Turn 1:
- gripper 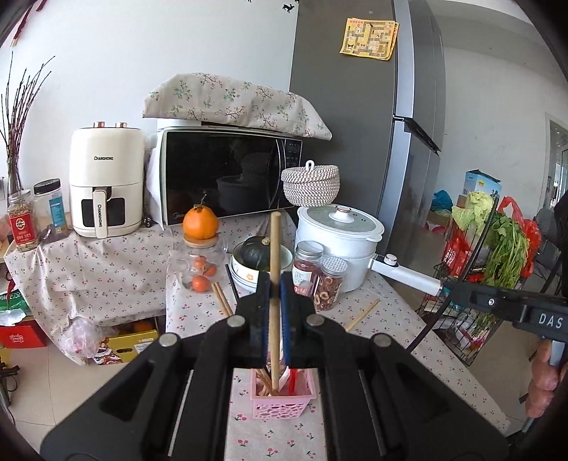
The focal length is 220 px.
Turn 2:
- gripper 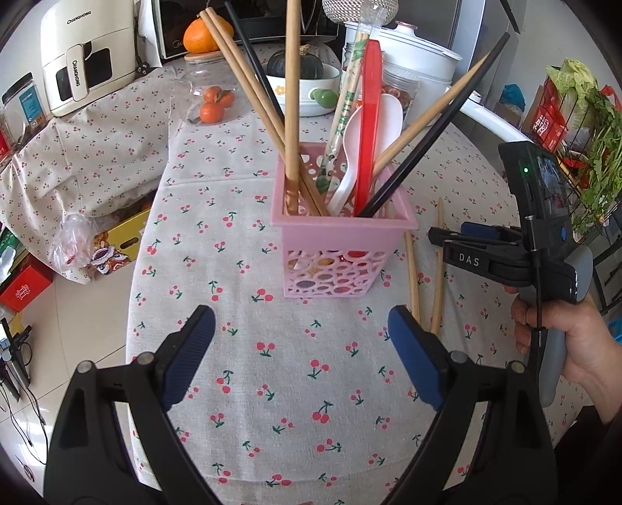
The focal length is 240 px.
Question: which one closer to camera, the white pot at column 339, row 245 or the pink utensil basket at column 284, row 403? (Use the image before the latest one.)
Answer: pink utensil basket

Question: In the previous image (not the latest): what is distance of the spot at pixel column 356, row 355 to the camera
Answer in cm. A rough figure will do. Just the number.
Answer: 6

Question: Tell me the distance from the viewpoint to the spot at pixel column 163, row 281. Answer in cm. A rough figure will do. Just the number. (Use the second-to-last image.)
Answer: 58

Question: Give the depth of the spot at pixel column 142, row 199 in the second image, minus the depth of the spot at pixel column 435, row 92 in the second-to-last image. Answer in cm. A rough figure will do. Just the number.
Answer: -20

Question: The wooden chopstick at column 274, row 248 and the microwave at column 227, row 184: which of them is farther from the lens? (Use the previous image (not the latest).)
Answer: microwave

